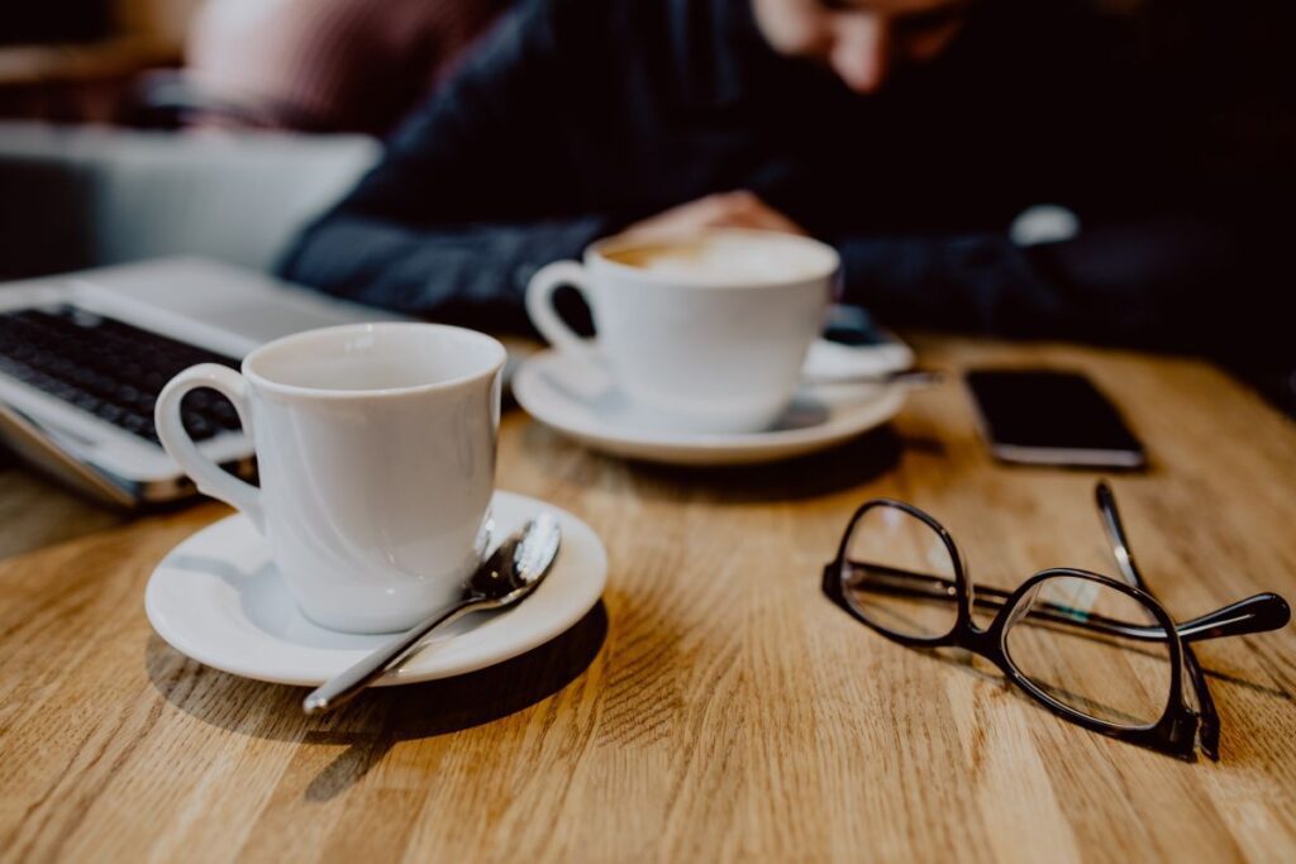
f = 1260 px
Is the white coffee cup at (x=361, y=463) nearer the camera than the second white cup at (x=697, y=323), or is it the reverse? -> Should be the white coffee cup.
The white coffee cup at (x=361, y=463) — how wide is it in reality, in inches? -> Roughly 3.5 inches.
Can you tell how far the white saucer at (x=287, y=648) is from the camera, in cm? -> 37.0 centimeters, roughly.
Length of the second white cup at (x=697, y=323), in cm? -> 12.3 centimeters or so.
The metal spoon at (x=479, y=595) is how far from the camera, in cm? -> Close to 39.3 centimeters.
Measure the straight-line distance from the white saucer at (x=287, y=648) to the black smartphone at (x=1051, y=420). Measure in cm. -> Best guess: 37.1 centimeters.
